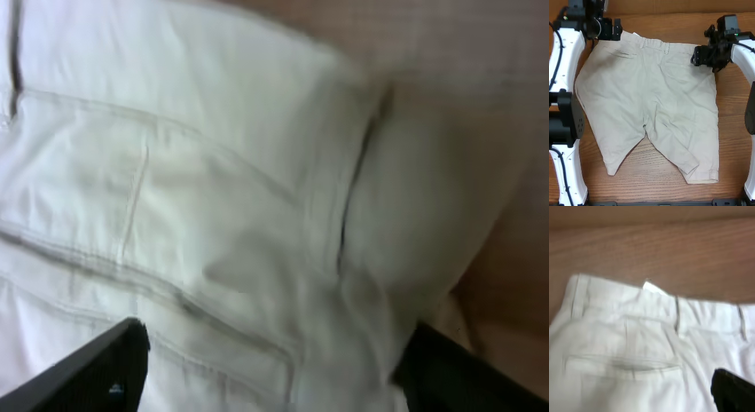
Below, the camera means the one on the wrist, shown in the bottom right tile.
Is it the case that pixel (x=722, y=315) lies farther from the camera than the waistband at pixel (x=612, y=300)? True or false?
true
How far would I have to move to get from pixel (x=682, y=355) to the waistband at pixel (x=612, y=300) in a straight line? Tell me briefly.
~4.8 inches
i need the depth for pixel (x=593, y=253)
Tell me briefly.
Around 9.7 inches.
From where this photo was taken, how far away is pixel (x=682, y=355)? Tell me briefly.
Maybe 10.3 inches.
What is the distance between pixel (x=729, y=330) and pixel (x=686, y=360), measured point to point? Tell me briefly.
About 3.3 inches apart.
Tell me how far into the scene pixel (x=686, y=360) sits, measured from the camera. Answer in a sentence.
The camera is 10.3 inches from pixel (x=686, y=360).
